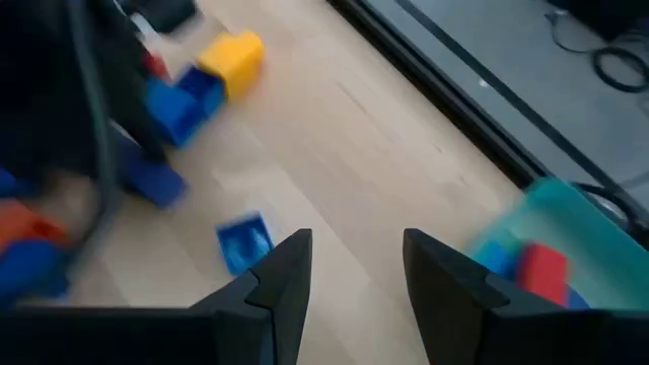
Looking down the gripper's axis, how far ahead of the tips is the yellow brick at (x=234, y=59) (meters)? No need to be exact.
Approximately 0.19m.

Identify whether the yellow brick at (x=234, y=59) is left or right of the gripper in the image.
Pretty sure it's left.

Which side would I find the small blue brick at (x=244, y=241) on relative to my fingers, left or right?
From what I can see, left.

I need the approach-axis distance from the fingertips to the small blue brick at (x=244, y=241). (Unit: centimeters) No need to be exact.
That'd be 10cm.

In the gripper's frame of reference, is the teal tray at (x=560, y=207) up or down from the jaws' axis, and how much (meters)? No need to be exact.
Shift 0.04m down.

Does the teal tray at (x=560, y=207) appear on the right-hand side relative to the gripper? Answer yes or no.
yes

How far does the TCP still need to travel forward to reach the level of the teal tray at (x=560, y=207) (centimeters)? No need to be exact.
Still 12cm.

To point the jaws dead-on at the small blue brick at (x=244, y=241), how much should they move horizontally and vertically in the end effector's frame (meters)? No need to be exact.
Go 0.06m to the left and 0.06m down.

